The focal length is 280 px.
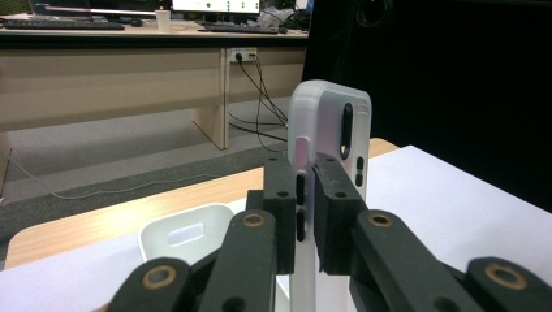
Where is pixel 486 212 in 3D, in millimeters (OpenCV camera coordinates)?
(374, 100, 498)

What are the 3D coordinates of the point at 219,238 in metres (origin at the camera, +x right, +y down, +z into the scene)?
(-0.066, 0.096, 0.329)

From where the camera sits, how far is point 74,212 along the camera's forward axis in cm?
131.4

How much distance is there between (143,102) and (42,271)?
133.3 centimetres

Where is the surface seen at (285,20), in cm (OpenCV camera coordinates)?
(7.0, -96.1, 198.3)

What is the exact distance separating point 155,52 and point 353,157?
60.33 inches

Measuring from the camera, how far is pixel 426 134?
118.8 cm

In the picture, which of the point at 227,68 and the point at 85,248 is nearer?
the point at 85,248

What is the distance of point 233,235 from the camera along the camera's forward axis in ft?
0.217

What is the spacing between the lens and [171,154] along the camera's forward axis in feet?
6.012

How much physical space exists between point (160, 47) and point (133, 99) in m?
0.334

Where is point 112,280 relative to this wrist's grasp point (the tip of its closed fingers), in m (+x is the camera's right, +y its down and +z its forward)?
(-0.199, 0.137, 0.212)

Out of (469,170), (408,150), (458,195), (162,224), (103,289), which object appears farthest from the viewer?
(469,170)

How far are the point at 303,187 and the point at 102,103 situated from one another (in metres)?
1.597

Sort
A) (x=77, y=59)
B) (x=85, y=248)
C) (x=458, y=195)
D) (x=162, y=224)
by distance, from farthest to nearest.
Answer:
(x=77, y=59) > (x=458, y=195) > (x=85, y=248) > (x=162, y=224)

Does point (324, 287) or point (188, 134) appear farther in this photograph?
point (188, 134)

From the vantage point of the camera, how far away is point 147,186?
152.5cm

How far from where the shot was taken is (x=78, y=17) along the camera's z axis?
61.30 inches

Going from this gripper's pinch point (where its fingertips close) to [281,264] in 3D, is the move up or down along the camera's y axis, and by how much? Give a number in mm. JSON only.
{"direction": "down", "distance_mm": 25}

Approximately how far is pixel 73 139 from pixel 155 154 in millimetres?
583

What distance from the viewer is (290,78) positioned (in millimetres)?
1915

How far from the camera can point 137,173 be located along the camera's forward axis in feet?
5.306

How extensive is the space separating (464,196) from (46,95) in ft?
5.307

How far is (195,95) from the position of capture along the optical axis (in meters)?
1.648

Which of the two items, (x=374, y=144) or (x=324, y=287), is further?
(x=374, y=144)

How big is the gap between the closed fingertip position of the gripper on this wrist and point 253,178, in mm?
455

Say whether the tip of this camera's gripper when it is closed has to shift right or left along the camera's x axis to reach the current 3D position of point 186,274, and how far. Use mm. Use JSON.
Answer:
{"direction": "left", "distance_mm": 28}
